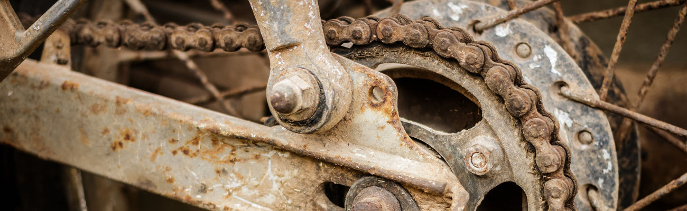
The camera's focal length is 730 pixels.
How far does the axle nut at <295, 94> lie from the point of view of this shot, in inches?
9.6 in
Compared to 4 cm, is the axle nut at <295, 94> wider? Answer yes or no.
No
